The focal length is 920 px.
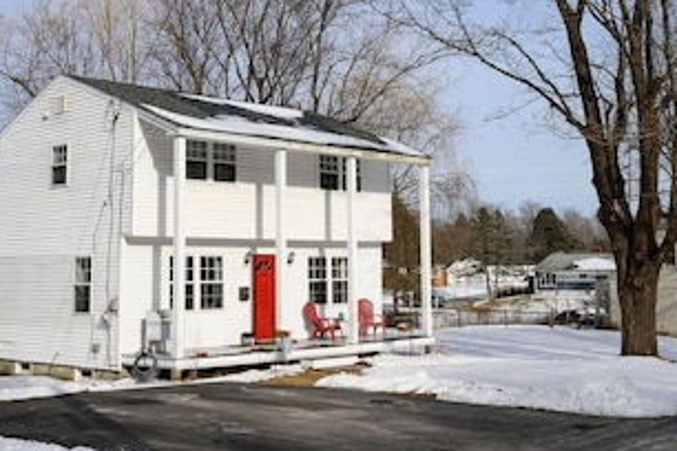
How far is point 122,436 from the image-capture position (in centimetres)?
1118

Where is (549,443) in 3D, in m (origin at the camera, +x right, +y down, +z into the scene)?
(2.42, 2.49, 10.62)

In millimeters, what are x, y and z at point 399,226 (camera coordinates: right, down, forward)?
(4093, 36, 61611)

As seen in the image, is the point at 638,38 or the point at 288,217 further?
the point at 288,217

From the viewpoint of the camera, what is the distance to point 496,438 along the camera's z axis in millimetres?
10939

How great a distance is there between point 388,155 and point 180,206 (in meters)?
6.24

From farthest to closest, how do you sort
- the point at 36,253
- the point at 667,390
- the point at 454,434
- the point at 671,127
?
the point at 36,253 > the point at 671,127 > the point at 667,390 > the point at 454,434

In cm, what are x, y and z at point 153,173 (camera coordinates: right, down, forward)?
(-385, -110, 1928)

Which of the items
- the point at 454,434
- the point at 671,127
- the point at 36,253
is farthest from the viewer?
the point at 36,253

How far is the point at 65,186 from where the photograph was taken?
808 inches

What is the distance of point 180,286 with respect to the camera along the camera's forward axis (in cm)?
1776

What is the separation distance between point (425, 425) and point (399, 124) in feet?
87.1

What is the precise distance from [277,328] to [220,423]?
28.2ft

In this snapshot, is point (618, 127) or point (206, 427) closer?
point (206, 427)

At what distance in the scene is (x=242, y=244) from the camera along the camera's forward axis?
21.0 meters

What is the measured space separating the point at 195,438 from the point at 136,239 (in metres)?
8.84

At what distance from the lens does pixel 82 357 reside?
64.9ft

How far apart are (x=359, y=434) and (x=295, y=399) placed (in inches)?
151

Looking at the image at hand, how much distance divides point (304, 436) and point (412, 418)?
203cm

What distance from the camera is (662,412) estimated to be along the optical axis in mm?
13040

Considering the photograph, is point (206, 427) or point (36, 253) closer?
point (206, 427)

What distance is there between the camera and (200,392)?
52.1ft

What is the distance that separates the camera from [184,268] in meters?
18.6
